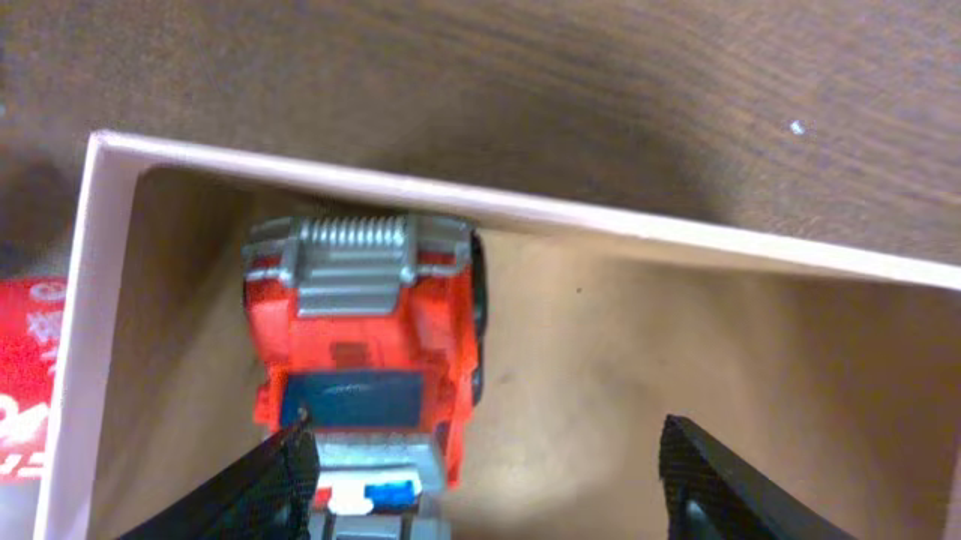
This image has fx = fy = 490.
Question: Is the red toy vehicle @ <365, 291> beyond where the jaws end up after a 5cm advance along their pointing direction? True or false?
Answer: False.

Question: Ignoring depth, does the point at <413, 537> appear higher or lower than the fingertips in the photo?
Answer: Lower.

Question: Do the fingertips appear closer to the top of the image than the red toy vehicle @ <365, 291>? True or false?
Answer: False.

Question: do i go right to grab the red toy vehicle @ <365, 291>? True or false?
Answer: False.

